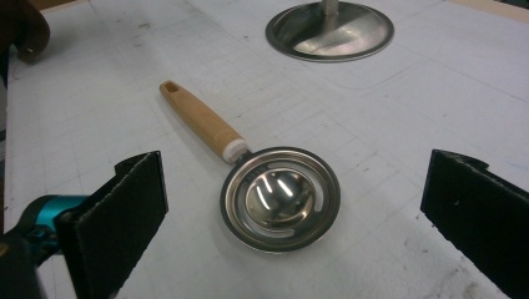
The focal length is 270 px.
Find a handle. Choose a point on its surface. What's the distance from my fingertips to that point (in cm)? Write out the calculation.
Where the fingertips would meet: at (285, 170), depth ≈ 11.2 cm
Handle: at (210, 127), depth ≈ 19.8 cm
Ahead = object depth - fingertip depth = 19.8 - 11.2 = 8.6 cm
Right of the fingertips ≈ -4.8 cm
Down from the fingertips ≈ -2.5 cm
Straight-line distance = sqrt(ahead^2 + right^2 + down^2) = sqrt(8.6^2 + (-4.8)^2 + (-2.5)^2) = 10.2 cm
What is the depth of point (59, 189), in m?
0.20
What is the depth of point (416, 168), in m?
0.18
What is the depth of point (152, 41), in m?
0.34
